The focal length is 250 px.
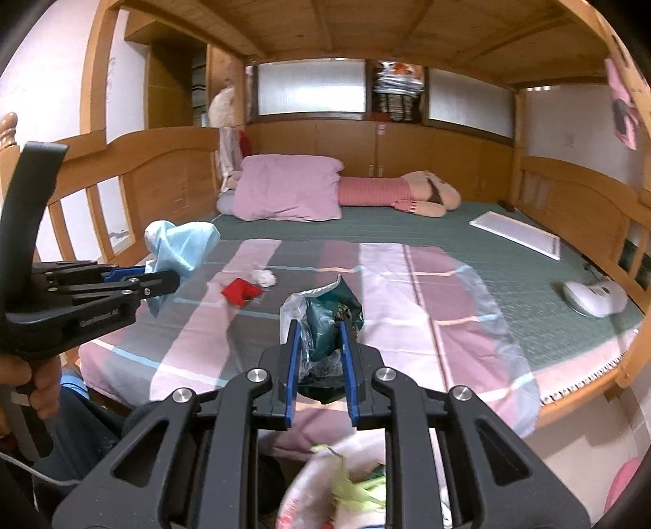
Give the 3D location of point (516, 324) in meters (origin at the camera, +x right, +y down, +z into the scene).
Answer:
(0.473, 0.147, 0.463)

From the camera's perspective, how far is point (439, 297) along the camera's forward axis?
575 millimetres

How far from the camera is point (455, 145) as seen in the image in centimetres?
137.8

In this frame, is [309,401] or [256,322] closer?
[309,401]

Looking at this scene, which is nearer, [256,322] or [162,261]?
[162,261]

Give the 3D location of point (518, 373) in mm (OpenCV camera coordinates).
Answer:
(371, 207, 331)

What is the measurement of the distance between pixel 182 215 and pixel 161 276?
93.1 cm

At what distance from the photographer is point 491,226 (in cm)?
104.9

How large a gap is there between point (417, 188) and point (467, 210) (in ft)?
1.243

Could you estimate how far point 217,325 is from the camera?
495 mm

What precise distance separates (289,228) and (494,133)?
163.5 centimetres

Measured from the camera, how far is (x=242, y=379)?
7.6cm

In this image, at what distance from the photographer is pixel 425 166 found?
1474mm

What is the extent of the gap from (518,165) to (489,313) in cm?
155.1

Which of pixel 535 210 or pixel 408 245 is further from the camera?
pixel 535 210

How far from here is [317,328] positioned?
0.122 metres

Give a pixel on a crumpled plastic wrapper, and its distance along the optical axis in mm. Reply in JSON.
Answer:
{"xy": [322, 326], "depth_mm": 122}

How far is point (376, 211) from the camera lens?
3.954 ft
